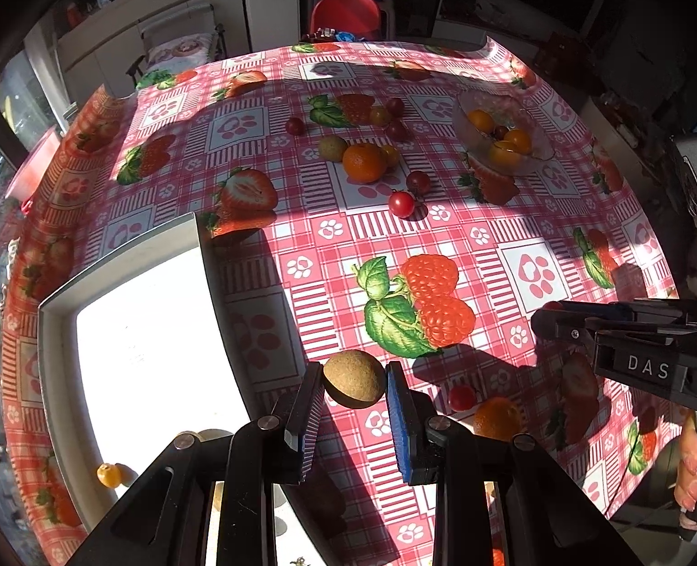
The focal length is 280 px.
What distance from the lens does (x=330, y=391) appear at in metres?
0.105

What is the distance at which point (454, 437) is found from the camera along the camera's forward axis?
6.7 cm

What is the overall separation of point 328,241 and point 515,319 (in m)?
0.166

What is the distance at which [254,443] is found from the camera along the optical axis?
66 mm

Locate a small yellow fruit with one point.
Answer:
(108, 475)

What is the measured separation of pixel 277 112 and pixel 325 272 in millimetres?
221

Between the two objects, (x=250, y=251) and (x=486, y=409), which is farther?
(x=250, y=251)

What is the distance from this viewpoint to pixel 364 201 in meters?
0.236

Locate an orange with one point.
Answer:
[497, 418]

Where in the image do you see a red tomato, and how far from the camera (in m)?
[462, 398], 0.165 m

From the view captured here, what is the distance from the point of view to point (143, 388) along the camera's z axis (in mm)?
162

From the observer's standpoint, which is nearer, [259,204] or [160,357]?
[160,357]

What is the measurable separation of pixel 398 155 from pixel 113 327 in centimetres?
30.1

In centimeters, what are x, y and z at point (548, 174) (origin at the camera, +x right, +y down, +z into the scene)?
(25.8, -14.6, 27.8)

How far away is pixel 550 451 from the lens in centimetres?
15.9

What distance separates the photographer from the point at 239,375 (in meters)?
0.155

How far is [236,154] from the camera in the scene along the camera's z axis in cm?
25.2

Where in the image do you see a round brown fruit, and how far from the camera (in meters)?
(354, 377), 0.104 meters

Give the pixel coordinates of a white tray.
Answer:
(61, 305)

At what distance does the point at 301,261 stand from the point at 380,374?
0.126m

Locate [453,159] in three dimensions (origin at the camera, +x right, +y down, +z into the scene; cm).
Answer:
(11.1, -13.3, 26.5)

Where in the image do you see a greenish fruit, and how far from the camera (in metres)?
(333, 147), 0.234 metres

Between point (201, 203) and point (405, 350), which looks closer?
point (405, 350)
